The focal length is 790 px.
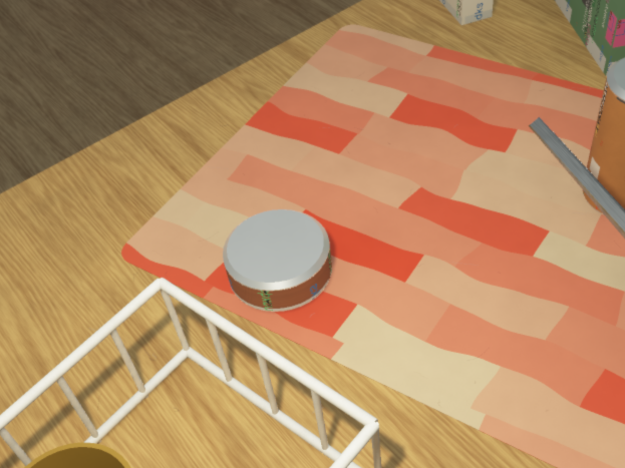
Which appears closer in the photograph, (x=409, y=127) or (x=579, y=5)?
(x=409, y=127)

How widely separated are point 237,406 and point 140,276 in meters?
0.16

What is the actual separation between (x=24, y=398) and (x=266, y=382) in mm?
150

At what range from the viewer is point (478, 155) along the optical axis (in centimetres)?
71.4

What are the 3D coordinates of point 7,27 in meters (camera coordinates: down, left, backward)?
(-0.701, 1.035, -2.694)

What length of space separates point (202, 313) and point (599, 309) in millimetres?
297

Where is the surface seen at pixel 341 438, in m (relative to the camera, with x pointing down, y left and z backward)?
(0.141, -0.020, -0.537)

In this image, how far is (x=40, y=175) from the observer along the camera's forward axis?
0.76 meters

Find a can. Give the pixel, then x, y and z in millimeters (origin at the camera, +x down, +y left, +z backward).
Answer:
[278, 260], at (20, 26, -606)

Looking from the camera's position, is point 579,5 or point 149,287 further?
point 579,5

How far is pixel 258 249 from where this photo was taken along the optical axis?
616mm

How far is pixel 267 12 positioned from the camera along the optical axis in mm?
2595

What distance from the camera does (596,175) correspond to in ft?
2.07

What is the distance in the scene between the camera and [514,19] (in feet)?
2.80

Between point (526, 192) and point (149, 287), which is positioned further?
point (526, 192)

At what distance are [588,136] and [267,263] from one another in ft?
1.07

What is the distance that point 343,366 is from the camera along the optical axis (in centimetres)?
57.7

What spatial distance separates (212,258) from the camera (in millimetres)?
662
